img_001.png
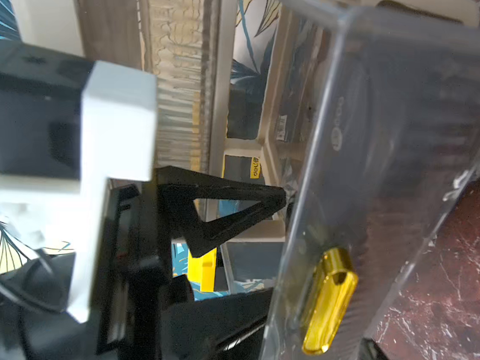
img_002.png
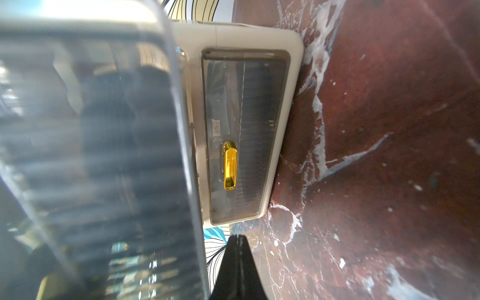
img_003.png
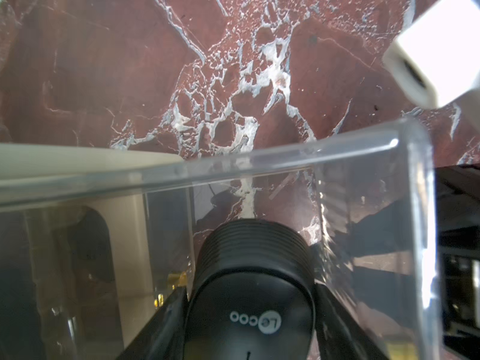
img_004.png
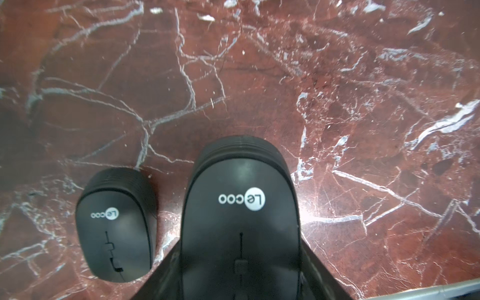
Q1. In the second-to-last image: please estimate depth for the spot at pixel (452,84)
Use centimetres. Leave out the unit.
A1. 6.8

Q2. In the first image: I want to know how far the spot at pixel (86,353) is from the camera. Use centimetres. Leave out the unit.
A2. 11.1

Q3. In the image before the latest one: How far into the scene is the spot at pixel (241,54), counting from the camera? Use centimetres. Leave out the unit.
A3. 18.3

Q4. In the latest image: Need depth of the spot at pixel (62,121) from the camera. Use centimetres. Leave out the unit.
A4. 15.9

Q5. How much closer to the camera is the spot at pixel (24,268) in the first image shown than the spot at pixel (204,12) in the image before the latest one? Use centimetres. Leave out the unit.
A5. 3.2

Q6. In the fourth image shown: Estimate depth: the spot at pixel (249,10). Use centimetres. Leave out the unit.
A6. 17.3

